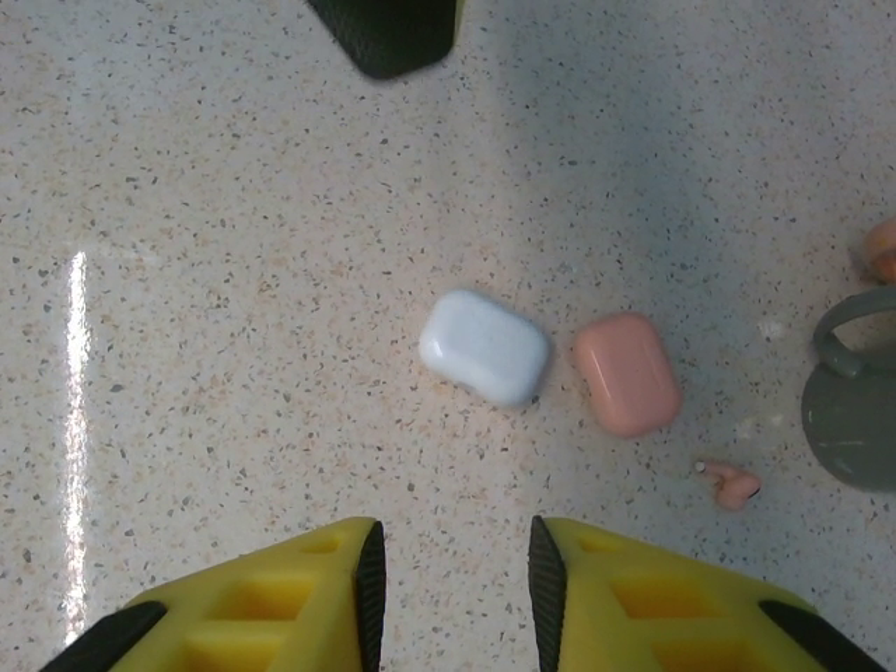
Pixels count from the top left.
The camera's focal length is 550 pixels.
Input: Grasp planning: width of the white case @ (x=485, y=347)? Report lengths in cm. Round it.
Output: 4 cm
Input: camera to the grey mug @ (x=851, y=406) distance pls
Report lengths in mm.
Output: 269 mm
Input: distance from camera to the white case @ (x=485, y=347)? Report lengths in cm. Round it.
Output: 27 cm
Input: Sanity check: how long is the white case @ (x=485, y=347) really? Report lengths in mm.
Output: 64 mm
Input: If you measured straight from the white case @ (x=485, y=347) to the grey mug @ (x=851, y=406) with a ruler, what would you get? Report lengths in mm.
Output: 185 mm
